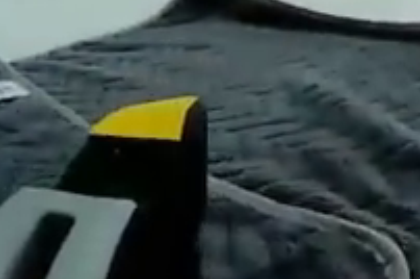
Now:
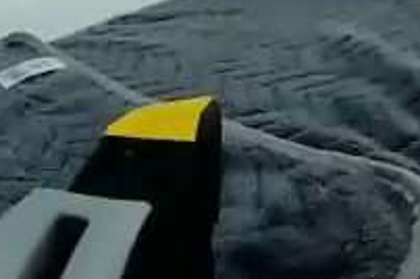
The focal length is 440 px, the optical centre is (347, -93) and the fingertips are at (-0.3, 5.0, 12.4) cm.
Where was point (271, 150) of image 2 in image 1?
[239, 203]
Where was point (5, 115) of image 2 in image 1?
out of view
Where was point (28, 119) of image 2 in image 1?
out of view
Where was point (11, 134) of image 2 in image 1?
out of view
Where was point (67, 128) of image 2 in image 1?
[32, 162]
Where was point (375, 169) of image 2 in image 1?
[344, 228]
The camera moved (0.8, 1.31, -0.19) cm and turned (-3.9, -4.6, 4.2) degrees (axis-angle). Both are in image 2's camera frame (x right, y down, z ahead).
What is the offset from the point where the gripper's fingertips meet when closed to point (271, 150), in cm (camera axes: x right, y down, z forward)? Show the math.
Match in image 1: (239, 203)
Lens distortion: too large to triangulate
Depth ≈ 15.3 cm
Right of the camera ≈ -3.0 cm
Down from the camera ≈ 9.6 cm
From the fingertips = (right, down, depth) − fingertips = (-3.0, 9.6, 15.3) − (-0.3, 5.0, 12.4) = (-2.7, 4.6, 2.9) cm
Between the fingers? no
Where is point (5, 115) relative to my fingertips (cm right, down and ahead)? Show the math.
Match in image 1: out of view, so can't triangulate
Depth ≈ 15.4 cm
Right of the camera ≈ -17.5 cm
Down from the camera ≈ 10.6 cm
From the fingertips = (right, down, depth) − fingertips = (-17.5, 10.6, 15.4) − (-0.3, 5.0, 12.4) = (-17.2, 5.6, 3.0) cm
Between the fingers? no
